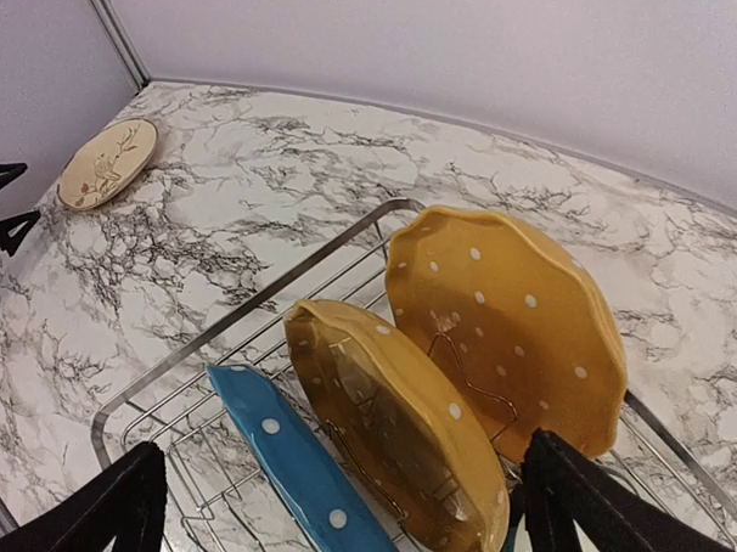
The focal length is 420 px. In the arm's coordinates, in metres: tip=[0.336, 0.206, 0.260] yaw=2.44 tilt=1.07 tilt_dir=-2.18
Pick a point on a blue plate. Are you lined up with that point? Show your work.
Blue plate: pixel (305, 476)
Spot straight below the gripper: (391, 498)
Error right in the image ≈ -0.024 m
Error up in the image ≈ 0.003 m
Image right, in the arm's axes = (cos(yaw), sin(yaw)) = (cos(2.44), sin(2.44)) = (-0.764, 0.645)
Image up, in the arm's axes = (-sin(yaw), cos(yaw)) = (-0.645, -0.764)
Move = error right × image right + error up × image up = -0.024 × (-0.764, 0.645) + 0.003 × (-0.645, -0.764) = (0.016, -0.018) m
Target = tip + move = (0.336, 0.206) + (0.016, -0.018) = (0.352, 0.188) m
Length of the move = √(0.016² + (-0.018)²) = 0.024 m
Lined up (within 0.02 m)? 0.024 ≥ 0.02, so no
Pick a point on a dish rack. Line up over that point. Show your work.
Dish rack: pixel (224, 508)
Spot straight below the gripper: (391, 498)
Error right in the image ≈ -0.146 m
Error up in the image ≈ -0.011 m
Image right, in the arm's axes = (cos(yaw), sin(yaw)) = (cos(2.44), sin(2.44)) = (-0.764, 0.645)
Image up, in the arm's axes = (-sin(yaw), cos(yaw)) = (-0.645, -0.764)
Move = error right × image right + error up × image up = -0.146 × (-0.764, 0.645) + (-0.011) × (-0.645, -0.764) = (0.119, -0.086) m
Target = tip + move = (0.336, 0.206) + (0.119, -0.086) = (0.455, 0.120) m
Length of the move = √(0.119² + (-0.086)²) = 0.147 m
Lined up to begin with (within 0.02 m)? 0.147 ≥ 0.02, so no
